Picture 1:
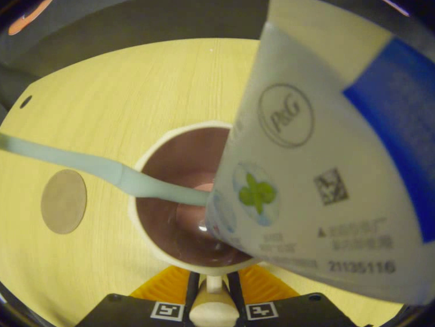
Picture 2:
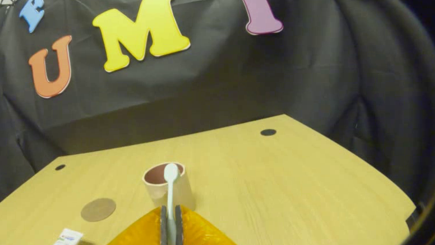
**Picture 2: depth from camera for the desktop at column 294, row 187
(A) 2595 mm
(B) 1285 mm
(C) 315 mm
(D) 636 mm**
(C)

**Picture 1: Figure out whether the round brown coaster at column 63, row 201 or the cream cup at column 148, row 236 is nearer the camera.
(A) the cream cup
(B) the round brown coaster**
(A)

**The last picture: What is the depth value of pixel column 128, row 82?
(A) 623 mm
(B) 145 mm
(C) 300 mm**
(A)

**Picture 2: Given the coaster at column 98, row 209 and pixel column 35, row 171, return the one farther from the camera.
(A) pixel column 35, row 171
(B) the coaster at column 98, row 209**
(A)

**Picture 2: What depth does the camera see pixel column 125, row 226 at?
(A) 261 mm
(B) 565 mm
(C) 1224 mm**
(A)

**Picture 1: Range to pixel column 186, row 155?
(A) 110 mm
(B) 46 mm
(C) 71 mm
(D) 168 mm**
(A)

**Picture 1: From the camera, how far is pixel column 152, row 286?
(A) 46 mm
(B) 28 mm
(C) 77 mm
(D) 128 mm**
(C)

